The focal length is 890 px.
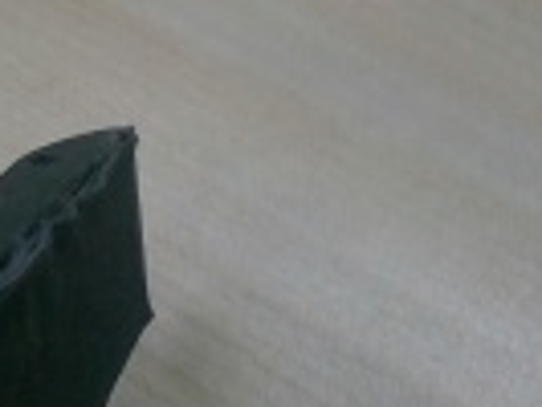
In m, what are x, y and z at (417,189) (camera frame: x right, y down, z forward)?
(0.020, -0.002, 0.120)

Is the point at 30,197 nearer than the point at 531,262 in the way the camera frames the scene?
Yes

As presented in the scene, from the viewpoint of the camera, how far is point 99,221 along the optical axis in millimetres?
84

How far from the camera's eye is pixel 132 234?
9.2 centimetres

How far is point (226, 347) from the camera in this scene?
11.6 cm

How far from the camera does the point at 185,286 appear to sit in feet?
0.394

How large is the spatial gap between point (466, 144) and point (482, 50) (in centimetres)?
1.6

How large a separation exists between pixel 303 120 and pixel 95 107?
0.101 feet

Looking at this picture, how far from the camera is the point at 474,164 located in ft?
0.395

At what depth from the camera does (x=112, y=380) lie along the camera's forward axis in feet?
0.316

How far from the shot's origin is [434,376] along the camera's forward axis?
0.110 metres

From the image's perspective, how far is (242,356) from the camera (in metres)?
0.115

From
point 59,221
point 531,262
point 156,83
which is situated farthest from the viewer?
point 156,83

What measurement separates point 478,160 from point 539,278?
0.019 m

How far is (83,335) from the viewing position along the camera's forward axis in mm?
83

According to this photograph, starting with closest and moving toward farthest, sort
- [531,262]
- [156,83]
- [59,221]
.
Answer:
[59,221] < [531,262] < [156,83]

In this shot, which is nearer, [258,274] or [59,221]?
[59,221]

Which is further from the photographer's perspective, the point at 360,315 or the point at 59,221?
the point at 360,315

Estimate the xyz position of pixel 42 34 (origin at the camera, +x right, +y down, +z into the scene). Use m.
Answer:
(-0.035, -0.026, 0.141)

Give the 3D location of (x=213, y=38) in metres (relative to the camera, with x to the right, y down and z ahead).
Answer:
(-0.008, -0.025, 0.136)
